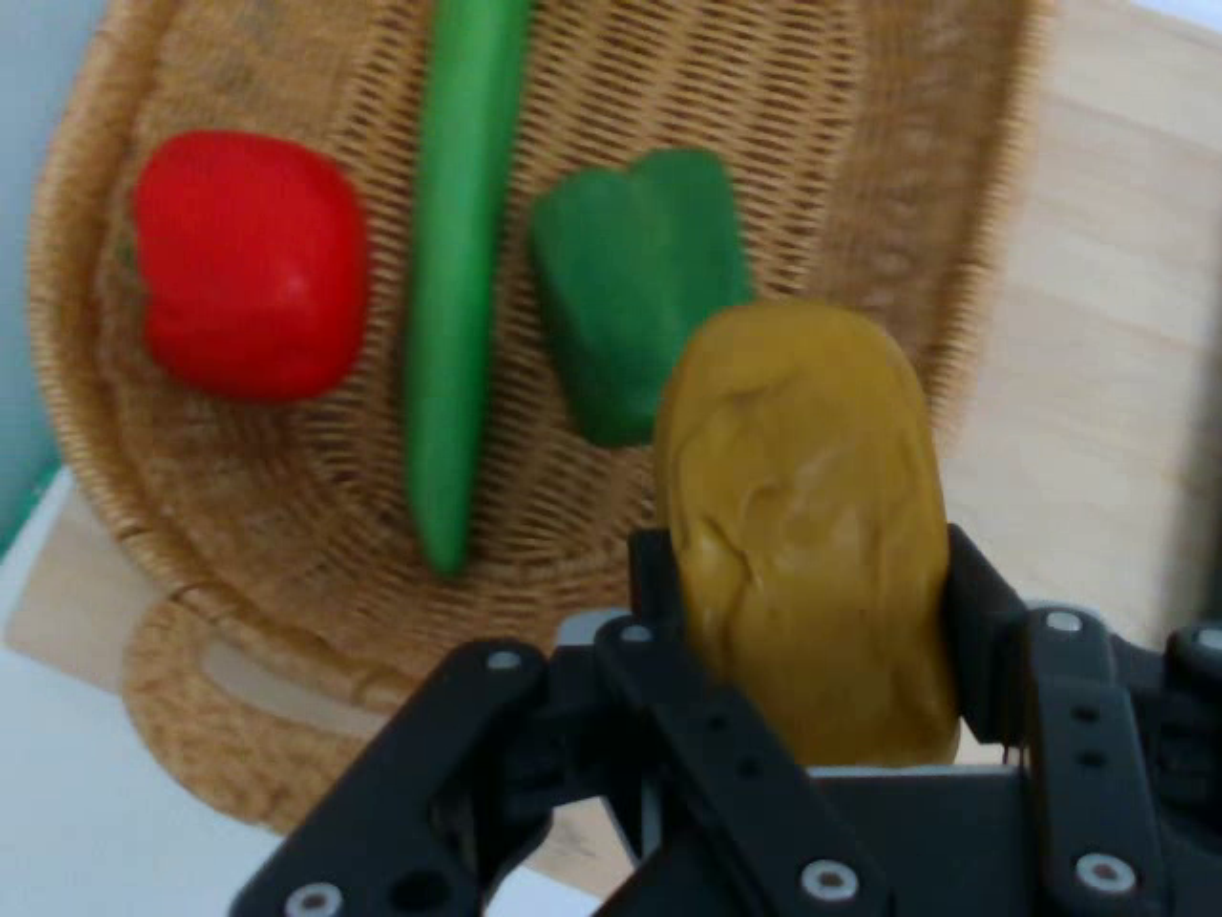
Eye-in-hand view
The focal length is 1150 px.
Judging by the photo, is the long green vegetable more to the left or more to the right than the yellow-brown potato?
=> left
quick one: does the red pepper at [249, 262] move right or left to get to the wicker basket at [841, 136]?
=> right
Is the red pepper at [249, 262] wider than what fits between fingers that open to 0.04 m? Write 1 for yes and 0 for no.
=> 1
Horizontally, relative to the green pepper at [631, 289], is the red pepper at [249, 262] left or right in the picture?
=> left
